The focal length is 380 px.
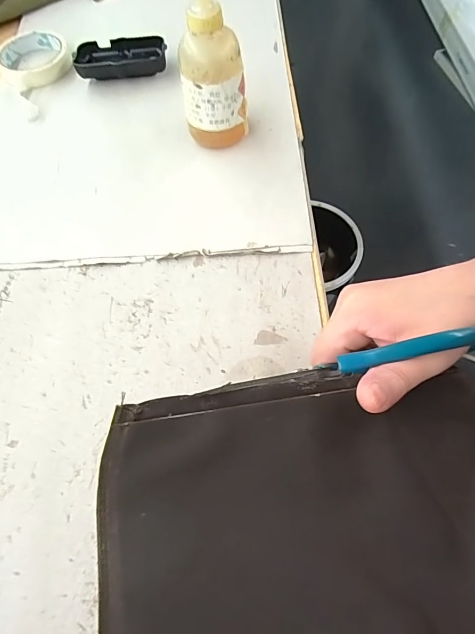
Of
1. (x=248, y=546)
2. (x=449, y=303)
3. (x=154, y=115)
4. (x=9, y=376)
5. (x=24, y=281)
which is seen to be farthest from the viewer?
(x=154, y=115)

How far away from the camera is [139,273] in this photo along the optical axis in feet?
1.150

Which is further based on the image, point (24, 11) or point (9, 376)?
point (24, 11)

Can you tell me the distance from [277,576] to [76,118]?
488 mm

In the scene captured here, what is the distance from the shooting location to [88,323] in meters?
0.329

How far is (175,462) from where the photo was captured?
17.4cm

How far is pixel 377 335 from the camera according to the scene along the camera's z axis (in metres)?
0.224

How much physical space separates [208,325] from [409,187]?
5.026 feet

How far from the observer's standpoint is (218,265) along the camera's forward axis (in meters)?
0.349

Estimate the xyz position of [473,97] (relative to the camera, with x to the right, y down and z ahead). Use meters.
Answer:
(0.905, -0.840, 1.454)

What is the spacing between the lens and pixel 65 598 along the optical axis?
0.244 metres

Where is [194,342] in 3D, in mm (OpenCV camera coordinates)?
(-36, 21, 316)

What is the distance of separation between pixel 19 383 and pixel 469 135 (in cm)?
173.6

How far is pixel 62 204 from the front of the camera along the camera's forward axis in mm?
384

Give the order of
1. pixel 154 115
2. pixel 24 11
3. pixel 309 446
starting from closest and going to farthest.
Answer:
1. pixel 309 446
2. pixel 154 115
3. pixel 24 11

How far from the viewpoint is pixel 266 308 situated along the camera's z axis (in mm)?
327

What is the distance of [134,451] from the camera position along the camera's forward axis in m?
0.173

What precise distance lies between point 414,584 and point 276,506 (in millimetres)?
61

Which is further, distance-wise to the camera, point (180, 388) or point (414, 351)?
point (180, 388)

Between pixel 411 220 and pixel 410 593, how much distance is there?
1.573 metres

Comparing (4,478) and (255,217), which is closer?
(4,478)

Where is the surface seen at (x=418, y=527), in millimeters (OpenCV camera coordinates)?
(81, 94, 170)

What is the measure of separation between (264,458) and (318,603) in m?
0.058
